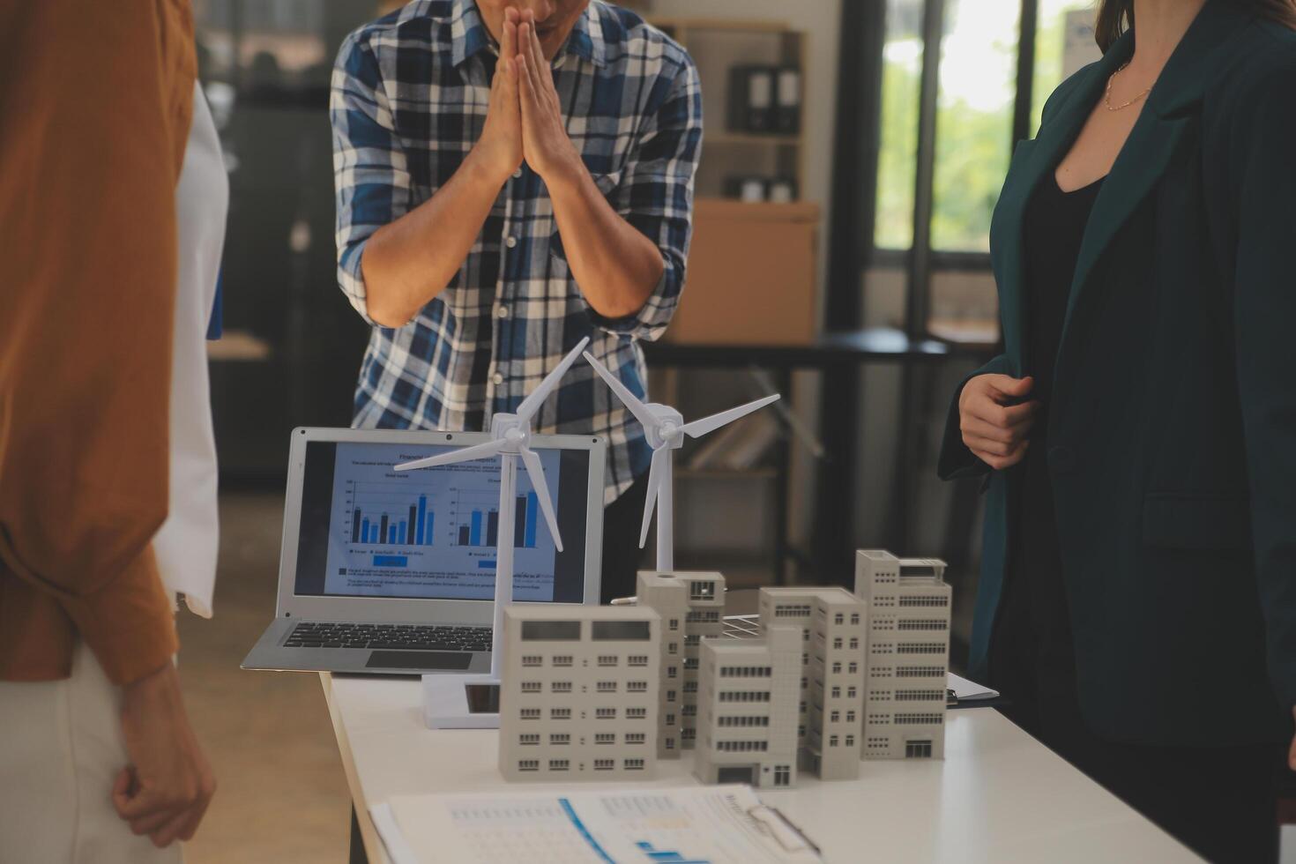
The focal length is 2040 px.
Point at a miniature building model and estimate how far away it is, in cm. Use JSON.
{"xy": [904, 653], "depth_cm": 178.5}
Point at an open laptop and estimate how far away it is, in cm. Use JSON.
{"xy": [419, 551], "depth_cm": 204.8}
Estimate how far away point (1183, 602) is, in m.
1.780
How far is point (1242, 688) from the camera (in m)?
1.786
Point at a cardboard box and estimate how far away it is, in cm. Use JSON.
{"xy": [749, 275], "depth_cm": 419.8}
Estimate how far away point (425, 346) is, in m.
2.271
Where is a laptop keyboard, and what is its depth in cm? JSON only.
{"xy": [388, 636], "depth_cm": 201.1}
